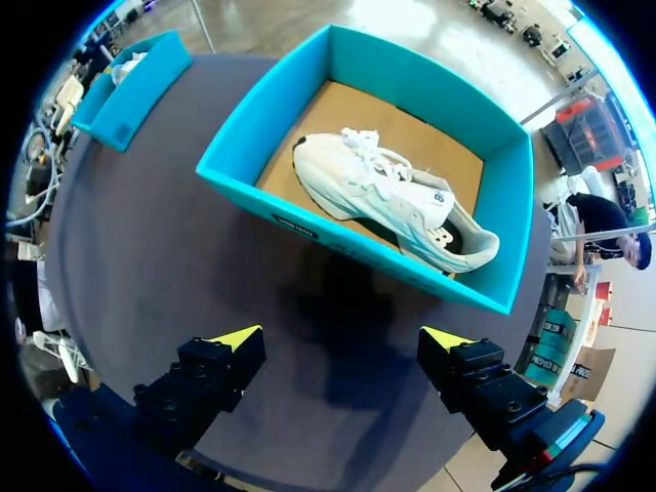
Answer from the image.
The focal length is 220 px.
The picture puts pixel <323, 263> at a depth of 12.2in.
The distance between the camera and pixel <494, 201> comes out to 11.3in.
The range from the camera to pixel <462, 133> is 12.3in.
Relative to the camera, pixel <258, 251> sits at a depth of 11.8in.
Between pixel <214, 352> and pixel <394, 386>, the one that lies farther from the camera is pixel <394, 386>.
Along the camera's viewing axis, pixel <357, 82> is 11.9in out.
